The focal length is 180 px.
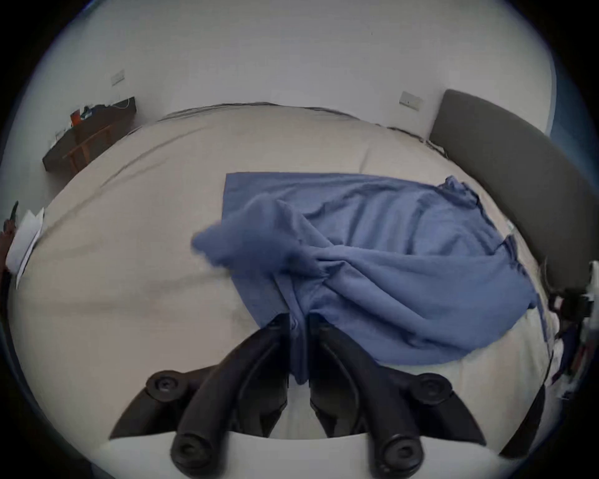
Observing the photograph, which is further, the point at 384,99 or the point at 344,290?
the point at 384,99

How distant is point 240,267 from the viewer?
14.7 cm

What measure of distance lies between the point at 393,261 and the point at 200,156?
383 mm

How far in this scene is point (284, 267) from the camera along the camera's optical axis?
0.148m

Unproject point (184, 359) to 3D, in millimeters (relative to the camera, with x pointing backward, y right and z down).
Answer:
(-96, -87, 91)

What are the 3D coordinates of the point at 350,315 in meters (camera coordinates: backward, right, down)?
(-0.133, 0.042, 0.062)

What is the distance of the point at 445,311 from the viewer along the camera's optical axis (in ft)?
0.410

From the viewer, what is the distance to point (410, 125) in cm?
94.3

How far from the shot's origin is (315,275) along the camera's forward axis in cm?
14.5

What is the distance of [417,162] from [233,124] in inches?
25.07

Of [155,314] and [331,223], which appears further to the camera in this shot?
[331,223]

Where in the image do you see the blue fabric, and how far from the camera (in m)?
[388, 258], 0.154 m

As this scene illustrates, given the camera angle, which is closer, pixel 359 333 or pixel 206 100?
pixel 359 333

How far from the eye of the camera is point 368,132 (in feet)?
2.123

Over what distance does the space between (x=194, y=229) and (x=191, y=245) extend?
2.5cm

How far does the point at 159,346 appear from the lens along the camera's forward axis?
0.096m

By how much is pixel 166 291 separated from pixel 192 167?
0.802ft

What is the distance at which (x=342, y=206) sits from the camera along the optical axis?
216 mm
